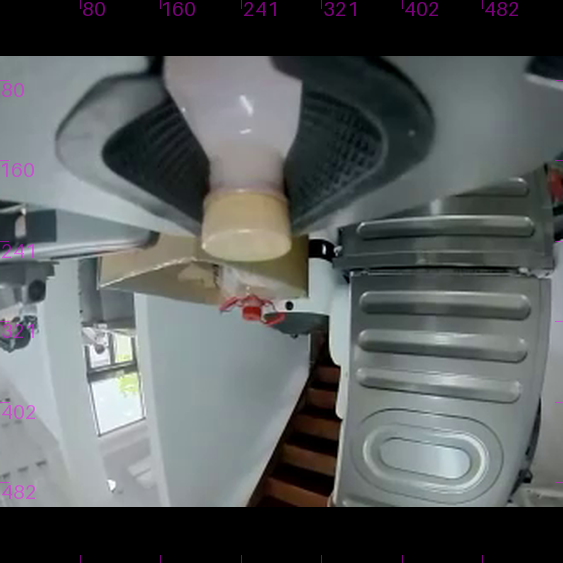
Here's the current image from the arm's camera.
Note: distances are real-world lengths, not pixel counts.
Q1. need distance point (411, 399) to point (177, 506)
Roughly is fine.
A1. approximately 126 centimeters

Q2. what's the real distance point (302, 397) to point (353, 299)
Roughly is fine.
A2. approximately 163 centimeters

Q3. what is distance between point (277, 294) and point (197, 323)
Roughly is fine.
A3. approximately 60 centimeters

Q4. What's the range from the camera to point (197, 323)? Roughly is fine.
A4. approximately 125 centimeters

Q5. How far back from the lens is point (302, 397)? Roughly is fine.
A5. approximately 200 centimeters

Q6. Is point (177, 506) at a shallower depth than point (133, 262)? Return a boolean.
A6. false

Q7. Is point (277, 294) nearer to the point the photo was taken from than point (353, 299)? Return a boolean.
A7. false

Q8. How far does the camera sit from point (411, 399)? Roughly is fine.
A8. approximately 55 centimeters

